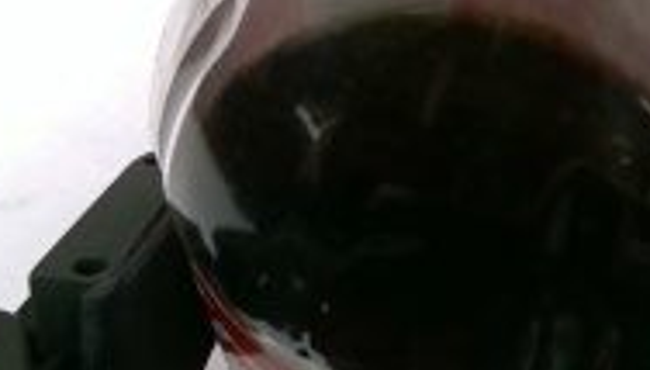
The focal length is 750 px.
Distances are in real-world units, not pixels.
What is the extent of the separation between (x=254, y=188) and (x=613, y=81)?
3.3 centimetres

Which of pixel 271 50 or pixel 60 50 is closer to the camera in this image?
pixel 271 50

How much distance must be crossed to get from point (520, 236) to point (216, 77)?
0.104ft

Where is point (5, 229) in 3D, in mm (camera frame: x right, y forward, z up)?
(-88, 219, -13)

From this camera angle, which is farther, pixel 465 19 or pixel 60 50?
pixel 60 50

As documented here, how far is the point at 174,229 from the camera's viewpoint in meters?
0.087

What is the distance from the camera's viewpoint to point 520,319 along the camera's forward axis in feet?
0.205

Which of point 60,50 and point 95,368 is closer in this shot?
point 95,368

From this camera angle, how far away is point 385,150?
0.208 feet

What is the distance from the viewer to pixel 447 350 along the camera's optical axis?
6.4 centimetres

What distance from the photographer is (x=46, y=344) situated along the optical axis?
0.078 m

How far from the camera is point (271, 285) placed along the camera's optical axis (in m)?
0.068

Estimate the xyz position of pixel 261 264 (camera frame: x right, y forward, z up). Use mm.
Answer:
(-6, 69, -7)

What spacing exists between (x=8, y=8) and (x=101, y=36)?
0.035 metres

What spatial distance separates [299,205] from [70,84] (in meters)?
0.200

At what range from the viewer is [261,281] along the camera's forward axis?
0.226 feet

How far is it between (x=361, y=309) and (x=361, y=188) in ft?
0.035

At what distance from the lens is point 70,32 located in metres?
0.260

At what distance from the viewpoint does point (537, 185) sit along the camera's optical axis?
6.1cm

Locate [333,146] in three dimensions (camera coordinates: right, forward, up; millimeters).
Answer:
(1, 65, 3)
